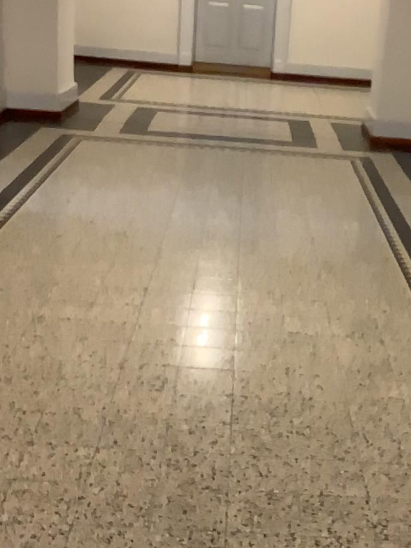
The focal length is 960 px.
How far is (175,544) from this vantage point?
2476 mm

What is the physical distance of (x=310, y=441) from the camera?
119 inches

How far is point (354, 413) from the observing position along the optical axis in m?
3.21

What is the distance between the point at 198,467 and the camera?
2.84m

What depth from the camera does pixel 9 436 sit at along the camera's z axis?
2950mm

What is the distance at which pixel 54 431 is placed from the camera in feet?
9.80

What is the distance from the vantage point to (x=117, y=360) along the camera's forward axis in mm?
3512

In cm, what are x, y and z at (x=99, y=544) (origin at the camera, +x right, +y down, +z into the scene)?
(-26, 68, 246)

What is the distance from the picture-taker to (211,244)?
489 centimetres

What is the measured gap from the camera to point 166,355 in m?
3.57
